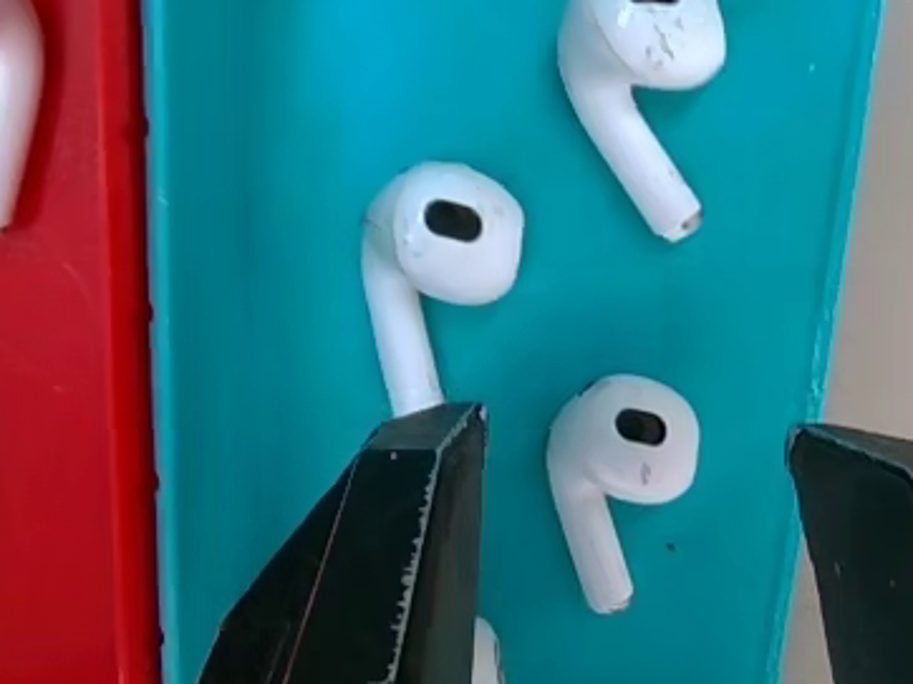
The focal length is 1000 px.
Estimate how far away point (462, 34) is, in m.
0.114
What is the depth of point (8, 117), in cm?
10.7
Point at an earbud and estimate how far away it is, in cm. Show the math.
Position in the image: (611, 448)
Edge pixels: (570, 549), (659, 382)
Size in pixels = √((659 − 570)² + (549 − 382)²) = 189 px
Actual size ≈ 2.4 cm
Depth = focal length × actual size ÷ size in pixels = 1000 × 2.4 ÷ 189 = 12.7 cm
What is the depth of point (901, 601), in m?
0.078
